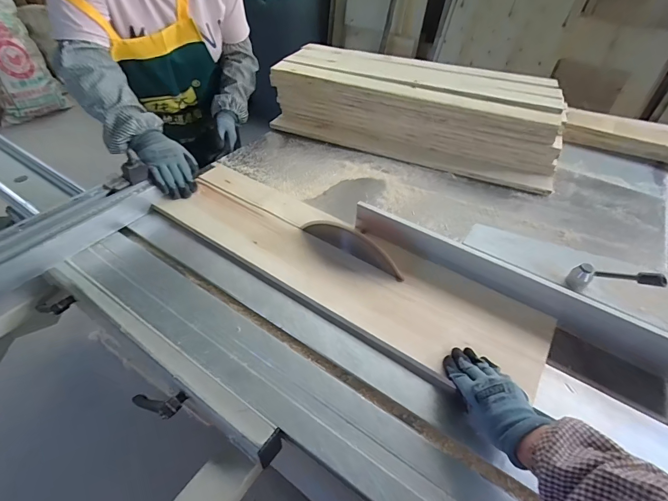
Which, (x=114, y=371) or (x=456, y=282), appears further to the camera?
(x=114, y=371)

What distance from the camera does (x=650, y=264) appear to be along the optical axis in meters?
0.77

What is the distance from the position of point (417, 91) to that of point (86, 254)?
0.86 meters

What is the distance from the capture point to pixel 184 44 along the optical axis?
89.9 centimetres

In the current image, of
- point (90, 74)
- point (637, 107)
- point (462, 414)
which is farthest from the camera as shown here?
point (637, 107)

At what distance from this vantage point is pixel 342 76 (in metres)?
0.99

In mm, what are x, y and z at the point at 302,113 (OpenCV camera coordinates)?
(-93, -407, 1049)

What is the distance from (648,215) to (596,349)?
44.8 cm

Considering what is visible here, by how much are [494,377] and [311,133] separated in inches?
32.93

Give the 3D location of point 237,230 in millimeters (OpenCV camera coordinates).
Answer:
(-197, -41, 722)

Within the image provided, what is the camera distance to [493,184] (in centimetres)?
88.5

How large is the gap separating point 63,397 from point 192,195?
93.1 cm

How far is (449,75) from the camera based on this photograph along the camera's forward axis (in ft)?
3.21

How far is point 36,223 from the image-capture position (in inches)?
25.60

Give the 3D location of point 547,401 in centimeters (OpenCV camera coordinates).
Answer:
(31.5, 22.3, 52.0)

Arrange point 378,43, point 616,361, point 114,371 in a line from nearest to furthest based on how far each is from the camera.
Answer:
1. point 616,361
2. point 114,371
3. point 378,43

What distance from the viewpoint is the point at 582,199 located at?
85.8 centimetres

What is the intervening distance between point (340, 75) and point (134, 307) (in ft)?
2.59

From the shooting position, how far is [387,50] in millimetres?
2119

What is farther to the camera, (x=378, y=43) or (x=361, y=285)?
(x=378, y=43)

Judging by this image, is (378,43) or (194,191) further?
(378,43)

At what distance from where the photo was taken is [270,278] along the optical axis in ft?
2.14

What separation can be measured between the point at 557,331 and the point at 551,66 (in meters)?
1.65
